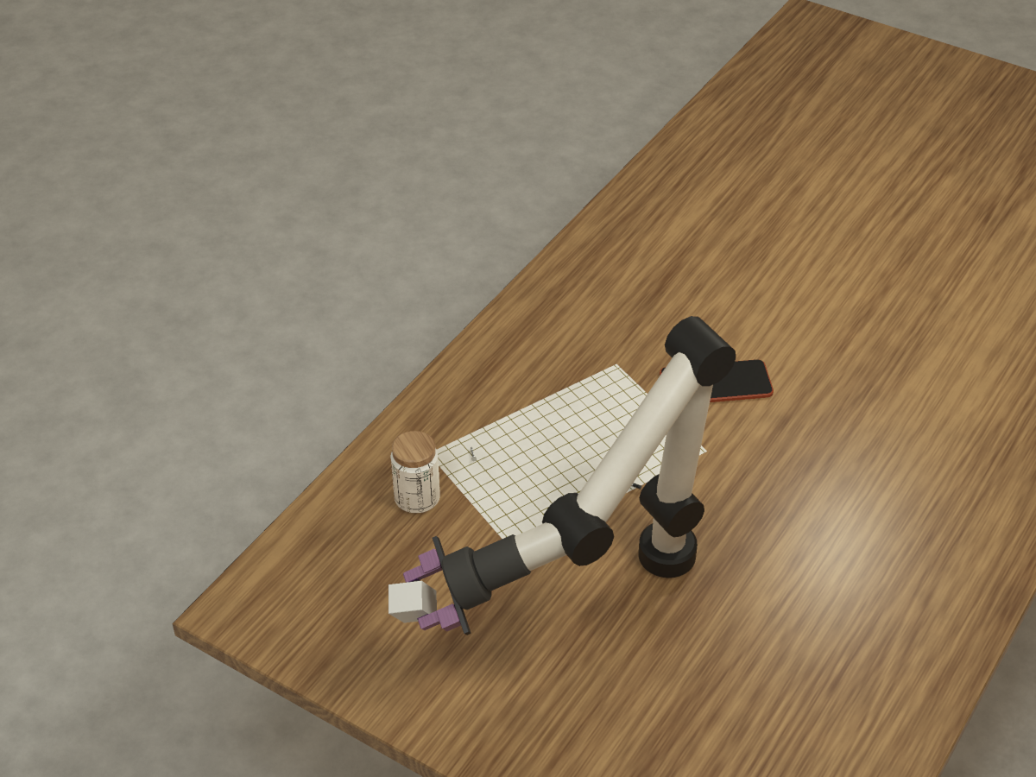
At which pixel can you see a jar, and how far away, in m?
(415, 471), 2.184 m

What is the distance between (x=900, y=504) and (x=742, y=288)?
1.593ft

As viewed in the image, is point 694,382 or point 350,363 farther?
point 350,363

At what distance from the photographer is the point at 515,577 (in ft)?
6.227

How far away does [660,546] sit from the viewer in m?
2.144

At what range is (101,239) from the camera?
11.964ft

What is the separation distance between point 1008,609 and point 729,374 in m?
0.540

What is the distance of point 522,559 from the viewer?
188.9 cm

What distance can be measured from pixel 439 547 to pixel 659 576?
1.180ft

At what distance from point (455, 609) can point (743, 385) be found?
0.700 metres

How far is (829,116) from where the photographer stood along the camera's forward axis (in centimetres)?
291.4

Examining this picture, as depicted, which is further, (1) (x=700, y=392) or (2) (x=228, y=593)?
(2) (x=228, y=593)

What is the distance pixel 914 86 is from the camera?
9.772ft

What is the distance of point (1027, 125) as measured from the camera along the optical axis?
9.483 ft

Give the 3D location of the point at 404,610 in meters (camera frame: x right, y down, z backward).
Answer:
(-0.131, 0.257, -1.902)

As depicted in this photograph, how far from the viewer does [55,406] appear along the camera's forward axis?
327.1cm

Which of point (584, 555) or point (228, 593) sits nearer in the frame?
point (584, 555)

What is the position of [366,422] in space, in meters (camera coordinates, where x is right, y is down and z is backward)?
(-0.298, 0.067, -3.233)
